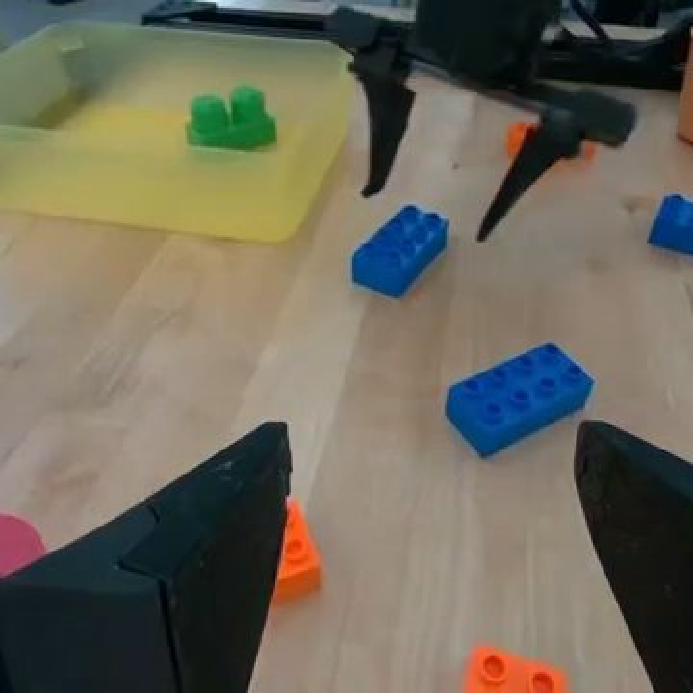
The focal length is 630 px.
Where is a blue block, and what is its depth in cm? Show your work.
Pixel: (534, 387)
Opposite edges: (457, 427), (579, 366)
Size in the image = sqrt((579 - 457)^2 + (427 - 366)^2) = 136 px
True size: about 6.7 cm
Distance = focal length * true size / size in the image = 630 * 6.7 / 136 = 31.0 cm
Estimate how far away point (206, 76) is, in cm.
50.8
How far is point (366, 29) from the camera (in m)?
0.345
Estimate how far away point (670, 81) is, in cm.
58.0
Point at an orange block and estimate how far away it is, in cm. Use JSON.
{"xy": [299, 576], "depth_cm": 23.2}
